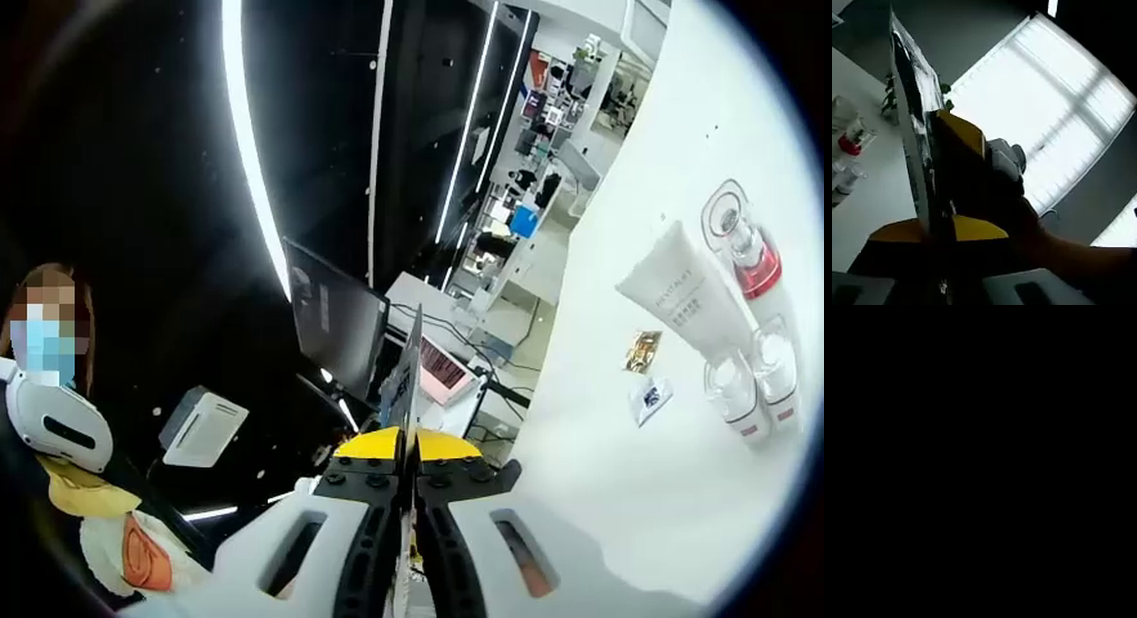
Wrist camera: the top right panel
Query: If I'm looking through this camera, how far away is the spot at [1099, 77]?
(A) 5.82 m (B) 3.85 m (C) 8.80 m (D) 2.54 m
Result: D
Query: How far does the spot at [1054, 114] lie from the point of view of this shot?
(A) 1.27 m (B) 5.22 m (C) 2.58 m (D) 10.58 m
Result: C
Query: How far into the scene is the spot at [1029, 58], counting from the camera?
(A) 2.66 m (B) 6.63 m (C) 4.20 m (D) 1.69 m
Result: A
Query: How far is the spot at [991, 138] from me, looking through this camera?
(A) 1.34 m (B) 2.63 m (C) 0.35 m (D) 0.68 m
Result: B
